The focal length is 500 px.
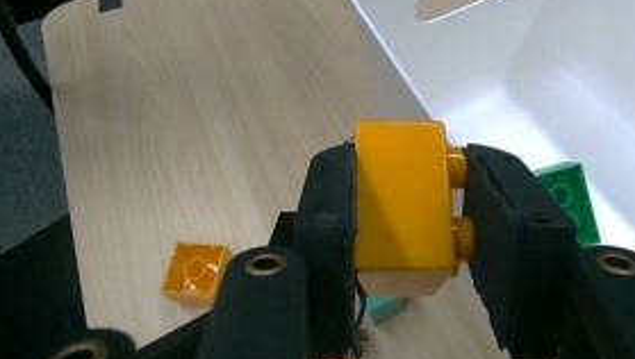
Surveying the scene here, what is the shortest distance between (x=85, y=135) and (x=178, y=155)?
0.270 feet

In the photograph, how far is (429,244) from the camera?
9.5cm

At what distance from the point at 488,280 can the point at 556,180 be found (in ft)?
0.685

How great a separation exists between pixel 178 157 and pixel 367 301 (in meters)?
0.184

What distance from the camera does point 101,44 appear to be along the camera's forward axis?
0.446 meters

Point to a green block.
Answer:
(567, 196)

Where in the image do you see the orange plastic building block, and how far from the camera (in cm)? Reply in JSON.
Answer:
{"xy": [406, 210], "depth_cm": 9.9}

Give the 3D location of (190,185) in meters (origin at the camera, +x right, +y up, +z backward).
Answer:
(-0.087, -0.003, -0.354)

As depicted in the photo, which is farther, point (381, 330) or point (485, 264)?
point (381, 330)

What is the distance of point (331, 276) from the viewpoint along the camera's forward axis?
7.6cm

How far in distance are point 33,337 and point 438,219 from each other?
0.390 meters

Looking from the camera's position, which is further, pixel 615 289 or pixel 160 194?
pixel 160 194

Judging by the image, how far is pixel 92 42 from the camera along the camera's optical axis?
1.472ft

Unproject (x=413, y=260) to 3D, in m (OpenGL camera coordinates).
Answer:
(0.019, -0.015, -0.094)

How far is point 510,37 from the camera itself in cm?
31.4

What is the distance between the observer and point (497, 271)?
82mm

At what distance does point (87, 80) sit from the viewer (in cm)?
42.5

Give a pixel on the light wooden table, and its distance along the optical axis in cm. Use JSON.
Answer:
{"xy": [217, 107], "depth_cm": 38.6}

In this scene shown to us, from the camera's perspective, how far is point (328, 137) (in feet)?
1.164

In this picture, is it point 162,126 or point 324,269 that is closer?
point 324,269
